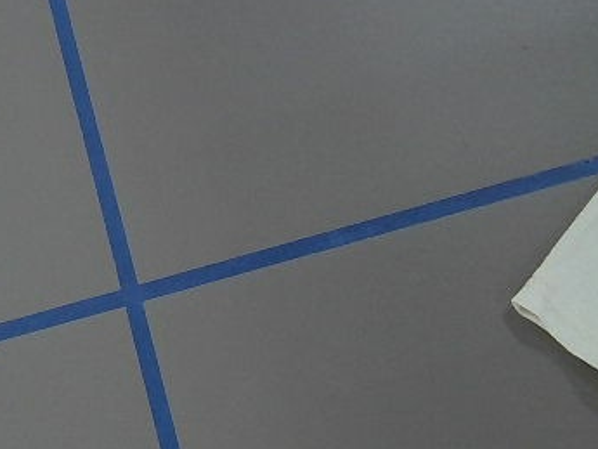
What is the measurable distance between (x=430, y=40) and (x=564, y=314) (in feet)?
0.576

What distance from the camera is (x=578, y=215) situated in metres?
0.463

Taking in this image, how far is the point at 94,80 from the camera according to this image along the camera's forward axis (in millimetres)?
479

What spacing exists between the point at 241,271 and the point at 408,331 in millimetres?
96

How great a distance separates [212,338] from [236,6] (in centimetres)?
20.4

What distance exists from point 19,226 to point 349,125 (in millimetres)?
199

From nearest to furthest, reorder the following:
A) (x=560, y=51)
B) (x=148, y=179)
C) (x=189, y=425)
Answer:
(x=189, y=425), (x=148, y=179), (x=560, y=51)

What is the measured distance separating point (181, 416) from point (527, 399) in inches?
7.21

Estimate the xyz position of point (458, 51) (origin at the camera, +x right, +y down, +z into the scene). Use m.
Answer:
(0.092, -0.101, 0.493)

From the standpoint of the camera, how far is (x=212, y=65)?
0.485 m

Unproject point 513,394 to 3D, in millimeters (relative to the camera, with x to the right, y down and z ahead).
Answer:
(112, 90, 438)

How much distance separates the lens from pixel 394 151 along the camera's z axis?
474 millimetres

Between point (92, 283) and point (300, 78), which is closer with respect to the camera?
point (92, 283)

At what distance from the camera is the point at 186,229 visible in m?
0.455

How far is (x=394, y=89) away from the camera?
0.485 m

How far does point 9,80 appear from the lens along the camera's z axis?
18.77 inches

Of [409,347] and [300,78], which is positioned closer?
[409,347]

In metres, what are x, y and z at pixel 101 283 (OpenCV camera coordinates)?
(-0.111, 0.033, 0.444)

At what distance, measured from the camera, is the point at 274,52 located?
489 mm

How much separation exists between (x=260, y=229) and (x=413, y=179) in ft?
0.299

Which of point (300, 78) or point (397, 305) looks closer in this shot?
point (397, 305)

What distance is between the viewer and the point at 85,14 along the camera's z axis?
0.491 meters

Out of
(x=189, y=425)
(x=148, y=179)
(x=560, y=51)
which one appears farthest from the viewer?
(x=560, y=51)
